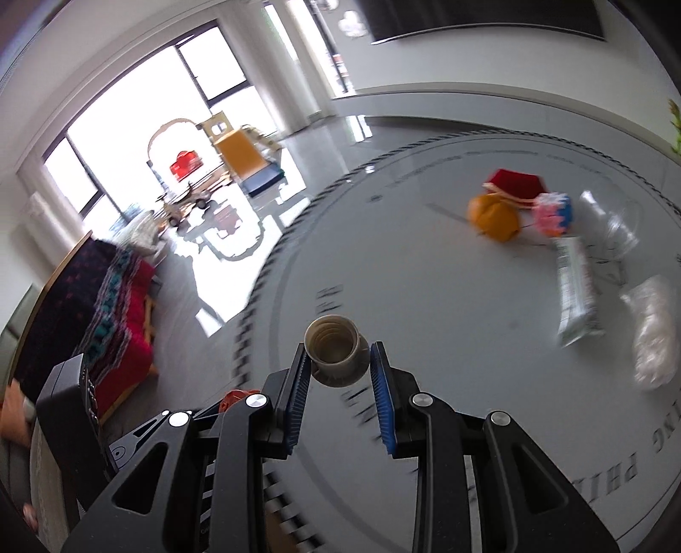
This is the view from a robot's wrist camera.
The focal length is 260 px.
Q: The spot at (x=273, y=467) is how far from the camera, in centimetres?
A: 18.7 centimetres
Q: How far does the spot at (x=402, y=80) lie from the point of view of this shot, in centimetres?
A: 152.6 centimetres
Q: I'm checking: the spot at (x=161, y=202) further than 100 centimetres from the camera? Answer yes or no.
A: yes
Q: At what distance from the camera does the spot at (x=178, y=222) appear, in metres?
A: 2.296 metres
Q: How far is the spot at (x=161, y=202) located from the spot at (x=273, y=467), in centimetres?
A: 289.9 centimetres
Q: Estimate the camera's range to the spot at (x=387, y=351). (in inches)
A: 9.0 inches
